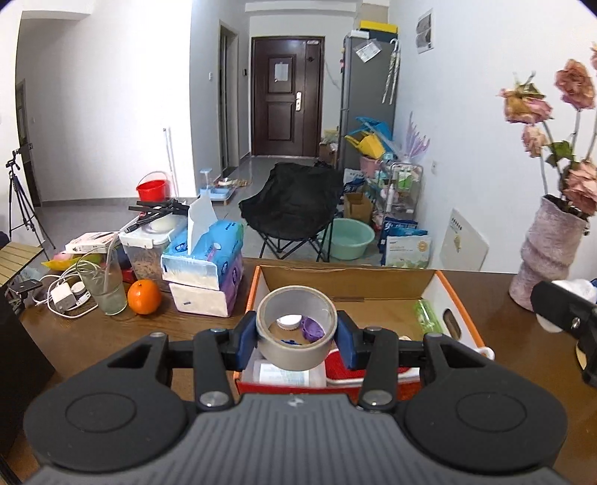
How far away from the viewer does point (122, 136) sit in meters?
2.36

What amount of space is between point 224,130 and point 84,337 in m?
3.47

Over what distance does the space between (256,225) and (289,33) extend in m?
3.80

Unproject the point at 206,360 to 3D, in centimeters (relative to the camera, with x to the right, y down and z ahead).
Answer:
(-2.9, 3.5, 7.9)

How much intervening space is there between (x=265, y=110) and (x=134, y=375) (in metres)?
4.76

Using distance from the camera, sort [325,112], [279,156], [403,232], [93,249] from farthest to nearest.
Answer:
[279,156] → [325,112] → [403,232] → [93,249]

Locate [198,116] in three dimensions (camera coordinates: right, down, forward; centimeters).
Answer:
(-99.8, -133.4, 246.5)

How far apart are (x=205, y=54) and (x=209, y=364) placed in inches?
125.05

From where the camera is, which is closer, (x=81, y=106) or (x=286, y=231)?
(x=286, y=231)

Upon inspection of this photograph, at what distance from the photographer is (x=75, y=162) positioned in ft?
8.27

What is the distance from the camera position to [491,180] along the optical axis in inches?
39.32

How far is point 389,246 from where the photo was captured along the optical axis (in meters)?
1.65

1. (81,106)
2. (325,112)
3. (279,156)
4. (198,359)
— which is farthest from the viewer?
(279,156)

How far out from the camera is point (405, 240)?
5.405 ft

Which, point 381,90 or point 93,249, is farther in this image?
point 381,90

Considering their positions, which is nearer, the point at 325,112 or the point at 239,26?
the point at 239,26

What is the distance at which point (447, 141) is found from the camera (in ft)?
4.69

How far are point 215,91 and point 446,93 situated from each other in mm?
2511

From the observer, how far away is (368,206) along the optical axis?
2.17 meters

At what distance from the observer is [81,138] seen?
236.4 cm

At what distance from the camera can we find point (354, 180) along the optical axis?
8.772ft

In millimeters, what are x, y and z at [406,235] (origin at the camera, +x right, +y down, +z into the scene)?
(712, -88, 1732)

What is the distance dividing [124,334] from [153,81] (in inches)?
104.87
